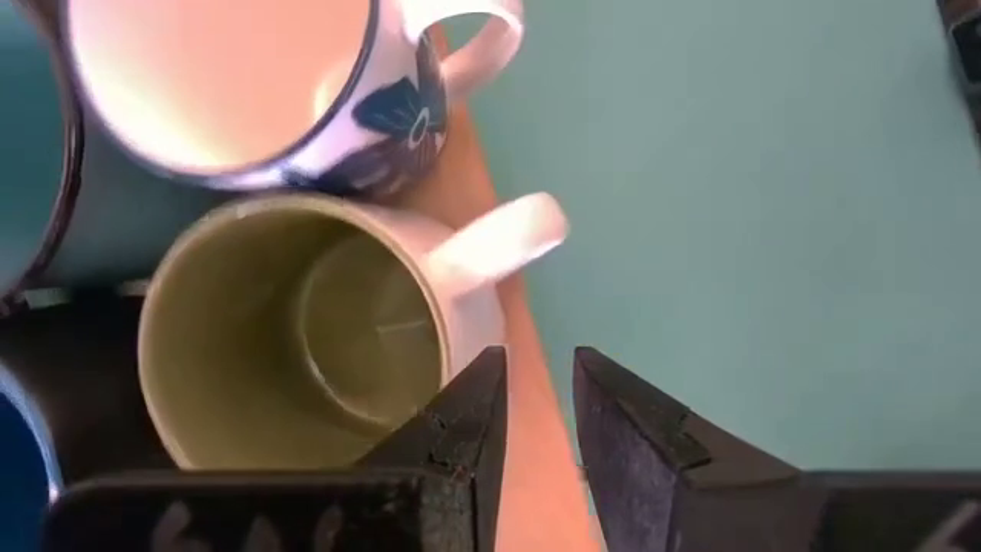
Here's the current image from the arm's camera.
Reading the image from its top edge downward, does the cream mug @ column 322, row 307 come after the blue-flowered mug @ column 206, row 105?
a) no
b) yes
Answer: b
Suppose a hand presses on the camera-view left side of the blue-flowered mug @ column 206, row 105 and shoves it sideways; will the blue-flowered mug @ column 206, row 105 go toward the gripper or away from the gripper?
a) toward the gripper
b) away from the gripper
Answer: a
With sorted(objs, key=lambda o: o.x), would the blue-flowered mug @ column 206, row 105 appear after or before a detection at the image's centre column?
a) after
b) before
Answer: b
